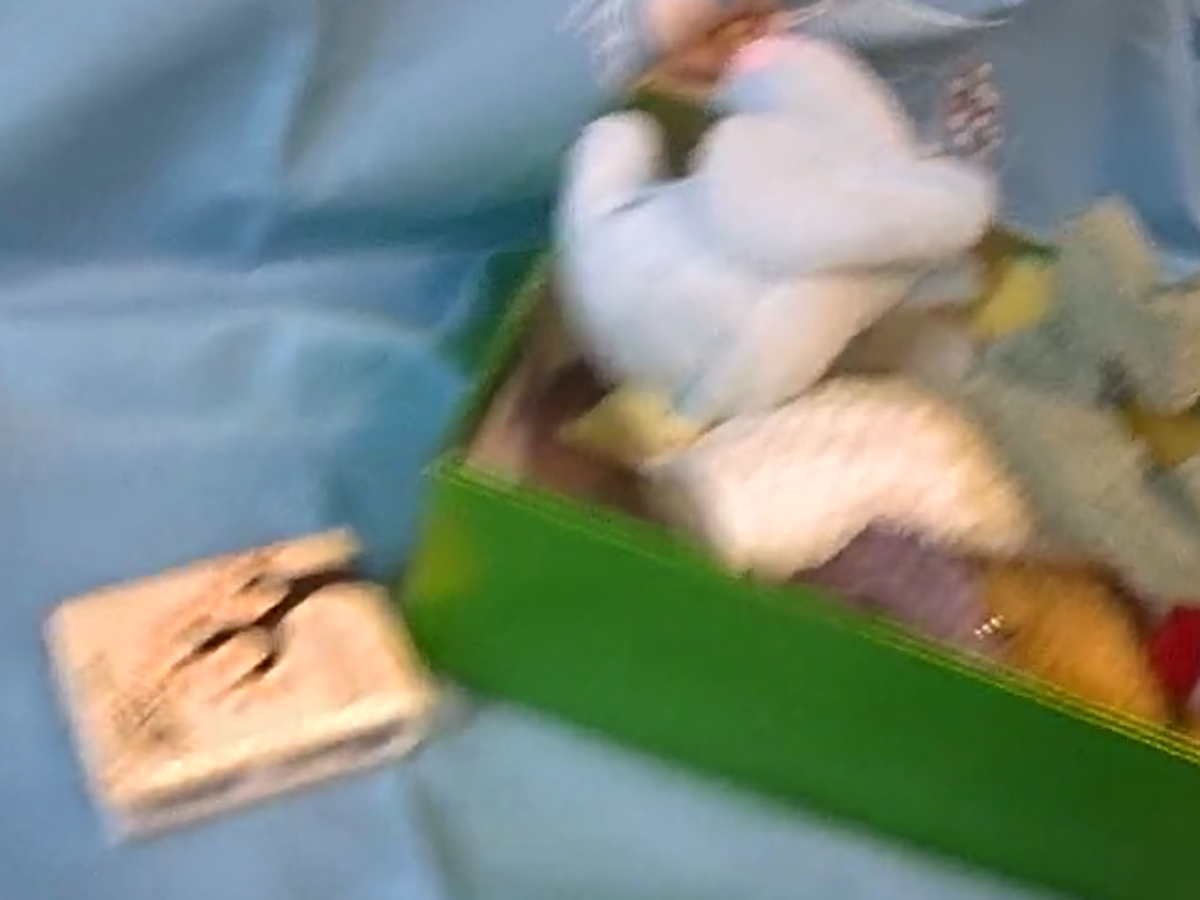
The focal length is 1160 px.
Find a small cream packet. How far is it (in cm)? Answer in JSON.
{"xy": [237, 694], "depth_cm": 23.7}
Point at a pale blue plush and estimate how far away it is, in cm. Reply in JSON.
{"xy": [779, 237], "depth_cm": 24.6}
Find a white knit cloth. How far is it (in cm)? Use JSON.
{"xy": [835, 480], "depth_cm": 23.9}
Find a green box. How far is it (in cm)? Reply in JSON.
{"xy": [870, 739], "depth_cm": 24.6}
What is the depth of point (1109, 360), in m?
0.237
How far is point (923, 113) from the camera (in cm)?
39.7
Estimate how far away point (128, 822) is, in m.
0.227
